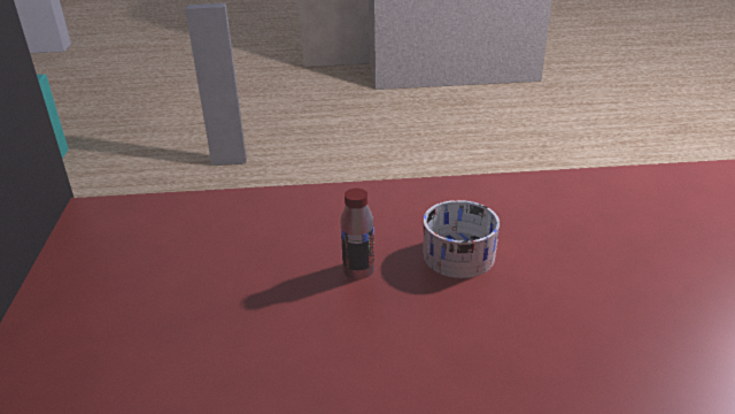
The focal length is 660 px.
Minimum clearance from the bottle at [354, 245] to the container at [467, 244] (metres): 0.071
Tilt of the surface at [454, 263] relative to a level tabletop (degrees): 88
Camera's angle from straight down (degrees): 57
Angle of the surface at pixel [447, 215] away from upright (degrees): 1
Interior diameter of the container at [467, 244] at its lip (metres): 0.097
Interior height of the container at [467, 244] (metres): 0.053
